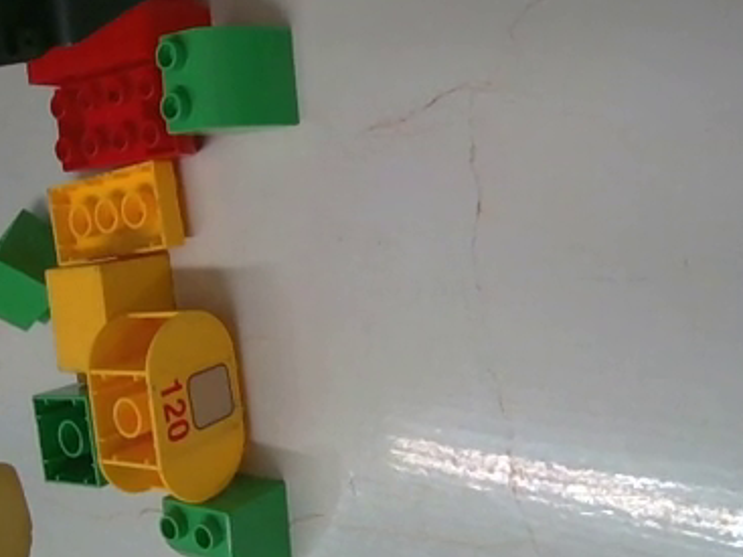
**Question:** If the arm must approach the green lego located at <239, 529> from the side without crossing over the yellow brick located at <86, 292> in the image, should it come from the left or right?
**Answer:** right

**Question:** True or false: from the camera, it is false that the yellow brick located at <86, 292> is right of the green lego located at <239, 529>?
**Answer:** true

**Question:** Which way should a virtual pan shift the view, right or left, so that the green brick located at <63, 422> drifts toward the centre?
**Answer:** left

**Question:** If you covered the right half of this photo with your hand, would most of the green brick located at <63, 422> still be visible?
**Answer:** yes

